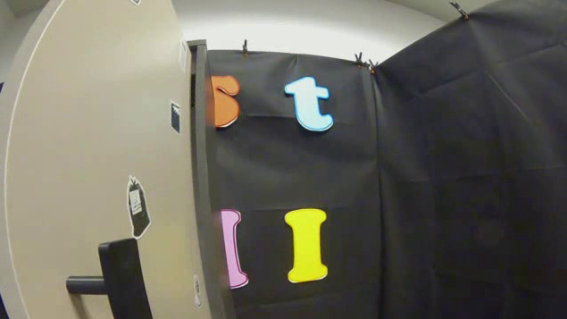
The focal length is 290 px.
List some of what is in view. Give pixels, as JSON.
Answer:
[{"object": "open door", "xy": [97, 187]}]

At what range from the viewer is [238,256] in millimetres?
988

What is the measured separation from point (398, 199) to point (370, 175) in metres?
0.185

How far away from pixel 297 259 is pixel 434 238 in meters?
0.542

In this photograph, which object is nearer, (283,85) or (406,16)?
(283,85)

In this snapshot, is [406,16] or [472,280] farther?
[406,16]

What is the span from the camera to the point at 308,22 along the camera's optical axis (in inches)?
53.39

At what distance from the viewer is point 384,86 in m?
1.214

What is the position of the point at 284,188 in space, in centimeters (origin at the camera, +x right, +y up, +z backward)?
(0.4, -12.5, -110.1)

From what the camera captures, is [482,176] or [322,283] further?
[322,283]

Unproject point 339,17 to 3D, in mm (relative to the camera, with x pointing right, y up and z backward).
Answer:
(309, 946, -1440)

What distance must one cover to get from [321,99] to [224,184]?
598 mm

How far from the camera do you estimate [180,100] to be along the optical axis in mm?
418

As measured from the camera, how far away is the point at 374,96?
1282 mm

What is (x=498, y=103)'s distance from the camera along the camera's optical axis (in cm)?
63.2

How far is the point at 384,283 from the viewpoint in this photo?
112.2 cm

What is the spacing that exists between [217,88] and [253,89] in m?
0.149

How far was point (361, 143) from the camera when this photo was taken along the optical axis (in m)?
1.239
